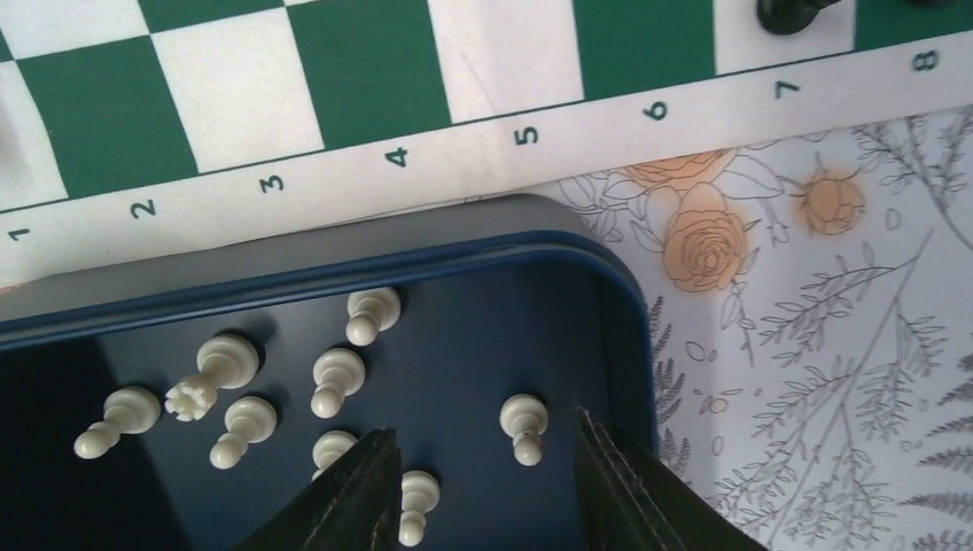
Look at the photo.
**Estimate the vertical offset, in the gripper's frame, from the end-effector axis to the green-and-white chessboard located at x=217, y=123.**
Up 2.1 in.

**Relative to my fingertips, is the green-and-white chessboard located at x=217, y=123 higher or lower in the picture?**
Higher.

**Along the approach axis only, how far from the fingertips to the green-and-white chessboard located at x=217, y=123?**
Approx. 2.6 in.

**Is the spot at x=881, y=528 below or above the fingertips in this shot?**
Below.

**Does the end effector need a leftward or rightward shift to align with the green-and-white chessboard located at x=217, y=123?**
Left.

